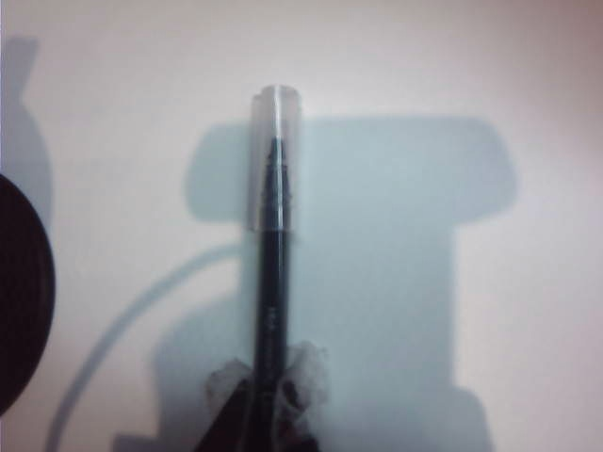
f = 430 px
The 3D distance between the spot at (66, 142) and the spot at (392, 122) comes to 0.092 m.
Comparing the spot at (519, 254) and the spot at (66, 142), the smaller distance from the camera belongs to the spot at (519, 254).
The 3D distance between the spot at (307, 304) and the spot at (215, 350) comes to 0.027 m.
The camera's distance to the spot at (307, 304) comes out to 0.108 m.
The range from the camera to the spot at (333, 363) is 0.105 m.
